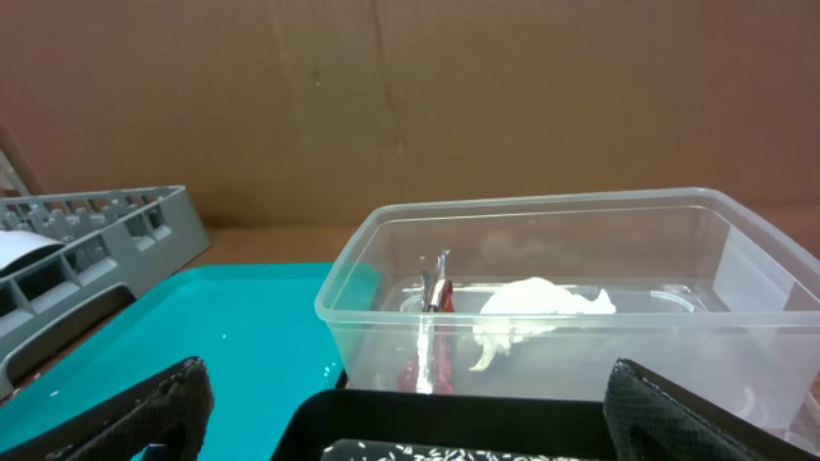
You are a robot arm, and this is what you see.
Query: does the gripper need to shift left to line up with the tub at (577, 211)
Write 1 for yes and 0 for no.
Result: 0
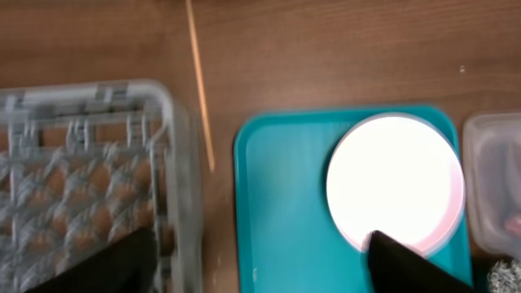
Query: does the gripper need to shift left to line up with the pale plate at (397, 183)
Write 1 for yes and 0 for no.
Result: 0
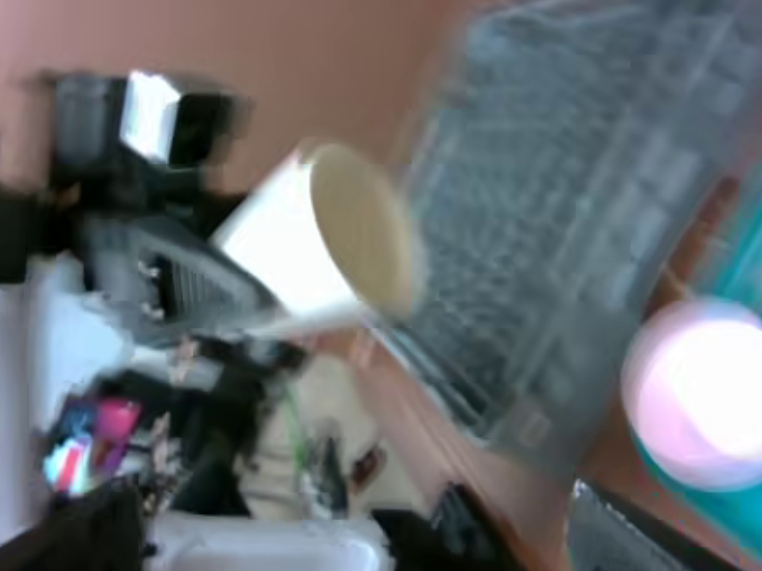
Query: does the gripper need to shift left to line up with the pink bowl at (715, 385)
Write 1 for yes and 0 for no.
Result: 0
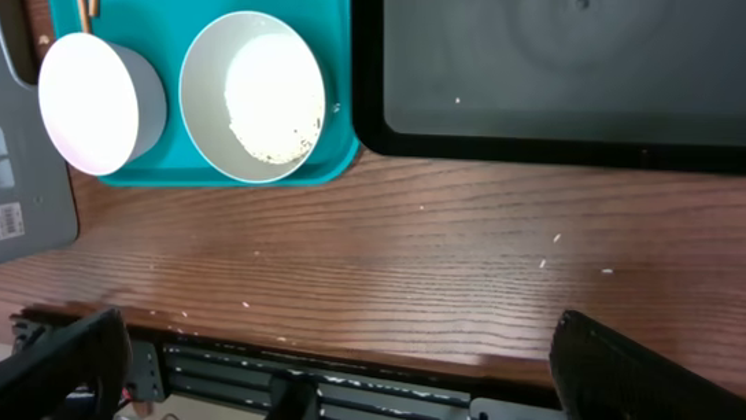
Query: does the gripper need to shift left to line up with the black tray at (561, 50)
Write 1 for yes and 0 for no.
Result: 0
